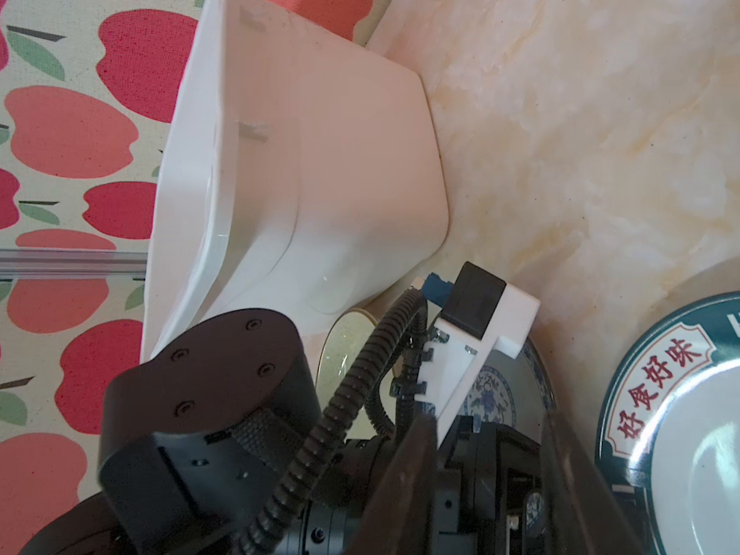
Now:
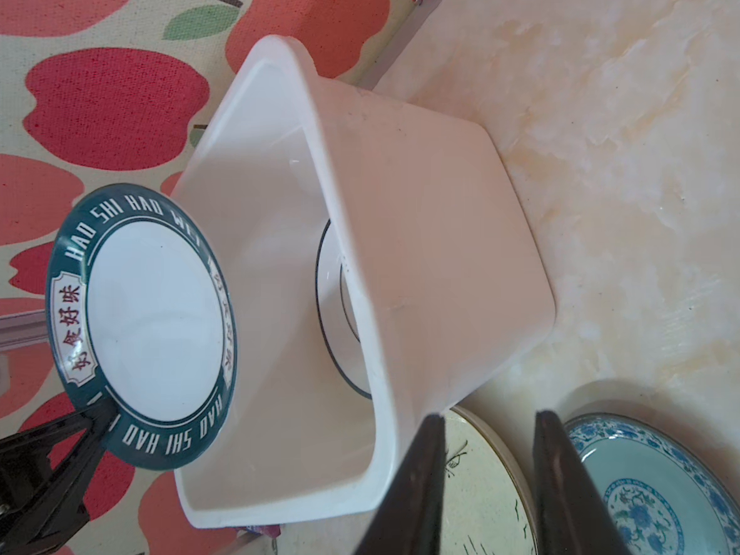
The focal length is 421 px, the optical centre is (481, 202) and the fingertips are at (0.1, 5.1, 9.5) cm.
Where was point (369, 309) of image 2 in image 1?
[221, 118]
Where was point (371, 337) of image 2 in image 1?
[217, 141]
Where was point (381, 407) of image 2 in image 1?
[212, 192]
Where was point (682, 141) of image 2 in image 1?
[539, 55]
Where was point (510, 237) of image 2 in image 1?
[412, 150]
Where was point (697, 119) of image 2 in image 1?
[549, 34]
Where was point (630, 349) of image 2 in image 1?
[494, 245]
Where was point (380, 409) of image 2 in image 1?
[211, 195]
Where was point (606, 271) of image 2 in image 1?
[484, 179]
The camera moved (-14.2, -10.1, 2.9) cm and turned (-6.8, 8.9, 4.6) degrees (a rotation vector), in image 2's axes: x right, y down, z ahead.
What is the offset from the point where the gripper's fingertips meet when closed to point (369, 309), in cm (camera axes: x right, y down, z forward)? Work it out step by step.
Match in image 1: (221, 118)
Lens distortion: small
Corrected for the turn = (221, 118) rotated by (6.8, -8.9, -4.6) degrees = (100, 78)
Parallax in x = 100 - 369 = -269 px
Pixels from centre = 100 - 481 = -381 px
Depth = (focal length · move right - pixels from centre · move ahead) / parallax = (421 · (-14.2) - (-381) · 2.9) / (-269) = (-5978.2 - (-1104.9)) / (-269) = -4873.3 / (-269) = 18.1 cm
Right of the camera ≈ -4.8 cm
Down from the camera ≈ 4.3 cm
Offset = (right, down, depth) - fingertips = (-4.8, 4.3, 18.1) - (0.1, 5.1, 9.5) = (-4.9, -0.8, 8.6) cm
Would the fingertips close on that exact spot? no
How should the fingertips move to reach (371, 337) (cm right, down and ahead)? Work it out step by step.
Match in image 1: (217, 141)
Lens distortion: small
Corrected for the turn = (217, 141) rotated by (6.8, -8.9, -4.6) degrees = (100, 105)
Parallax in x = 100 - 371 = -271 px
Pixels from centre = 100 - 481 = -381 px
Depth = (focal length · move right - pixels from centre · move ahead) / parallax = (421 · (-14.2) - (-381) · 2.9) / (-271) = (-5978.2 - (-1104.9)) / (-271) = -4873.3 / (-271) = 18.0 cm
Right of the camera ≈ -4.7 cm
Down from the camera ≈ 5.4 cm
Offset = (right, down, depth) - fingertips = (-4.7, 5.4, 18.0) - (0.1, 5.1, 9.5) = (-4.8, 0.3, 8.5) cm
Would the fingertips close on that exact spot? no
